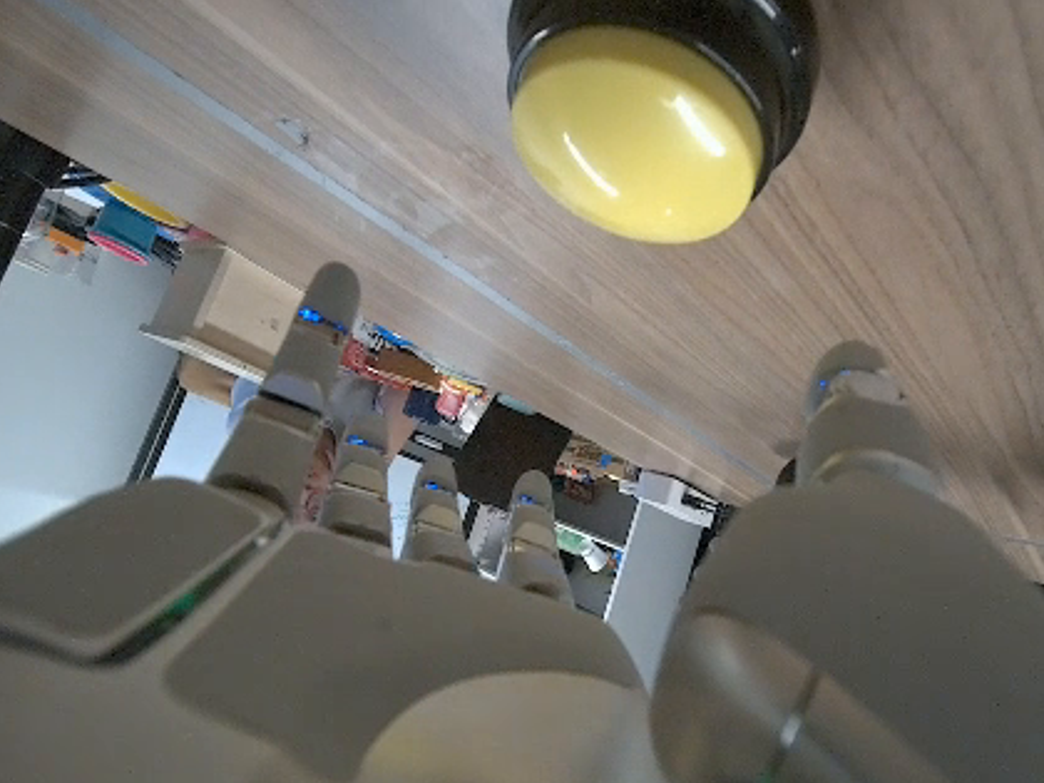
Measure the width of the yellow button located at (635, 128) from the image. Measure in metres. Around 0.065 metres, I'd say.
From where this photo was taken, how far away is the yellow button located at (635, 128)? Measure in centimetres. The camera is 13.9 centimetres from the yellow button located at (635, 128).
